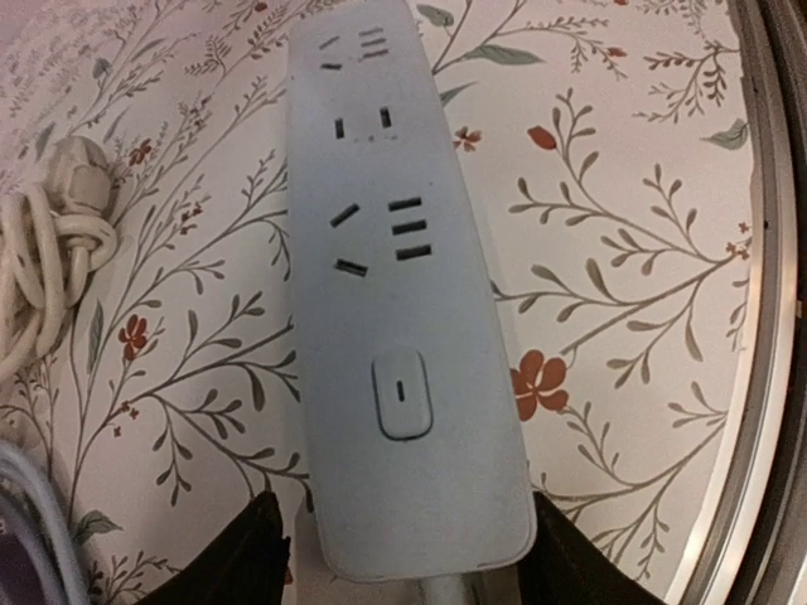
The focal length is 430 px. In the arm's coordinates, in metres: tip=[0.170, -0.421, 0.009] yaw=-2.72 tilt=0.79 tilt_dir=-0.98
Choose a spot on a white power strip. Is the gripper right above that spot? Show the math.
White power strip: pixel (421, 478)
Spot straight below the gripper: (401, 518)
Offset right in the picture ≈ 0.008 m
Offset up in the picture ≈ 0.012 m
Picture right, in the arm's axes = (cos(yaw), sin(yaw)) = (cos(-2.72), sin(-2.72)) = (-0.912, -0.409)
Picture up, in the arm's axes = (-sin(yaw), cos(yaw)) = (0.409, -0.912)
Move = offset right · picture right + offset up · picture up = 0.008 · (-0.912, -0.409) + 0.012 · (0.409, -0.912) = (-0.002, -0.014) m
Target = tip + move = (0.170, -0.421) + (-0.002, -0.014) = (0.168, -0.435) m
Distance to move = √((-0.002)² + (-0.014)²) = 0.014 m
Lined up (within 0.02 m)? 0.014 < 0.02, so yes
